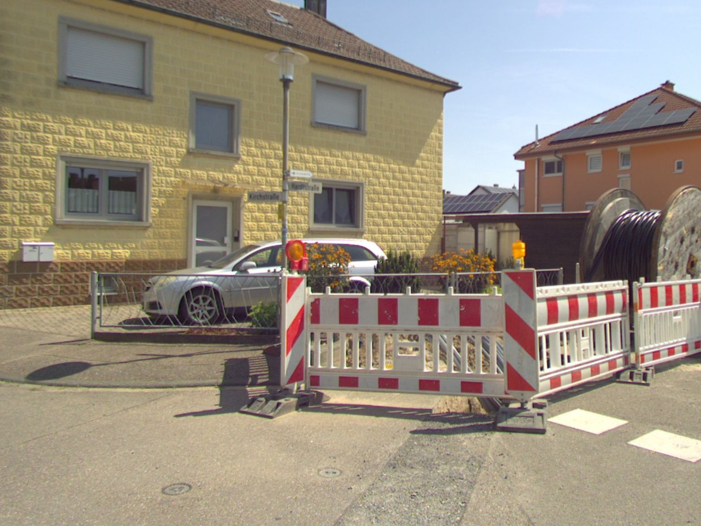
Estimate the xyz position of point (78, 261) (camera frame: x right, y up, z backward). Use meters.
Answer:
(-5.85, 0.06, -13.02)

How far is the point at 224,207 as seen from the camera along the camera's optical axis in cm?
1504

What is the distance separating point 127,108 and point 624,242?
35.8 ft

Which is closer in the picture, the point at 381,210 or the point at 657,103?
the point at 381,210

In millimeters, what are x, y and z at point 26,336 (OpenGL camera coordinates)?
(-4956, -1082, -9369)

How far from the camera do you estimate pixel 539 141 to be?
3475cm

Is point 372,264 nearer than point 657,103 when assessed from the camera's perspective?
Yes

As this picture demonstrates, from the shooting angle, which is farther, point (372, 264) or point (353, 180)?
point (353, 180)

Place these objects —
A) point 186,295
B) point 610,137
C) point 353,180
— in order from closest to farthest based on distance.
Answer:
point 186,295 → point 353,180 → point 610,137

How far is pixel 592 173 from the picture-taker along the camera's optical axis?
3106 centimetres

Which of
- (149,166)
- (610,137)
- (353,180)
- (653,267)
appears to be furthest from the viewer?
(610,137)

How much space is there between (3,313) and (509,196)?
50781 mm

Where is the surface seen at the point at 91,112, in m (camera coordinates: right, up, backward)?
(-5.64, 3.22, -12.93)

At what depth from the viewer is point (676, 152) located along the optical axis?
89.1 feet

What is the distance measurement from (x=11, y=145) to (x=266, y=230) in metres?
5.88

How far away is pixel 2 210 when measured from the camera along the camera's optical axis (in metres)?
12.2

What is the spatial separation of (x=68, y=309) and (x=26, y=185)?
2.62 metres

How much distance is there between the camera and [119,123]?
13.3 metres

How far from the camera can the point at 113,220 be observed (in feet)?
44.3

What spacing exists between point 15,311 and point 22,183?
255cm

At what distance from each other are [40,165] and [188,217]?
3.22 meters

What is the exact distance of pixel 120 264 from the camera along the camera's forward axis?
13418mm

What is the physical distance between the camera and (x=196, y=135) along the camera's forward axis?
574 inches
